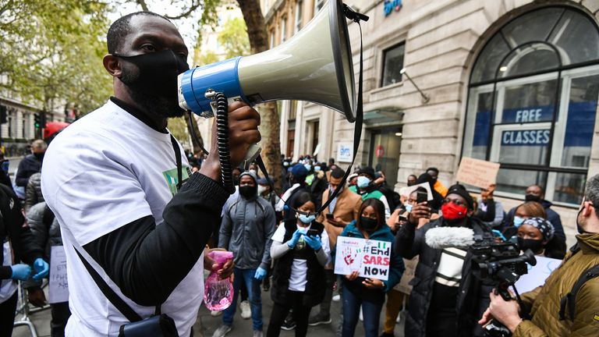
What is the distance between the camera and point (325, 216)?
4465mm

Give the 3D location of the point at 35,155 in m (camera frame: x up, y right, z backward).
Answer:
(0.23, -4.63, -5.16)

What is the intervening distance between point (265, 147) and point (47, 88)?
17333 mm

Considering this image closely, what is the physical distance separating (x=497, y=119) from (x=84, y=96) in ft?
88.5

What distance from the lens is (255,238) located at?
3.66 m

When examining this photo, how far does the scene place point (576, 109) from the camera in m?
6.16

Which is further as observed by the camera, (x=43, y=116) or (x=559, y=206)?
(x=43, y=116)

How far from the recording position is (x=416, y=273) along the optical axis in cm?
293

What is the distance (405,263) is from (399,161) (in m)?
7.12

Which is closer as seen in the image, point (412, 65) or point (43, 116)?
point (412, 65)

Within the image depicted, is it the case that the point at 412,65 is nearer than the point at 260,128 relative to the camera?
No

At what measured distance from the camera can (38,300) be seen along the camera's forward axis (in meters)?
2.45

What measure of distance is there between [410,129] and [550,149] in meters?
3.78

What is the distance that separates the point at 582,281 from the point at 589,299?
0.11 metres

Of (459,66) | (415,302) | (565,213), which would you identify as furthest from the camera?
(459,66)

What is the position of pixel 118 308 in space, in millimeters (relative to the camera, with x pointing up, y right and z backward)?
(-436, -565, -915)

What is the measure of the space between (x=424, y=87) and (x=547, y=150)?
3.80m

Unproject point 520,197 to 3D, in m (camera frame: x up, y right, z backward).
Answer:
(-0.69, 5.24, -6.96)

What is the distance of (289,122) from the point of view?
2217cm

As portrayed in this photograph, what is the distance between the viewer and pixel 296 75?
2.99 ft

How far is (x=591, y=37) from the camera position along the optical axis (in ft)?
19.8

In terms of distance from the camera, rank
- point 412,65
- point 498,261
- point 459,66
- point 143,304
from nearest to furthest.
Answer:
point 143,304 < point 498,261 < point 459,66 < point 412,65

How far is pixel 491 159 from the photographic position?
7.77 meters
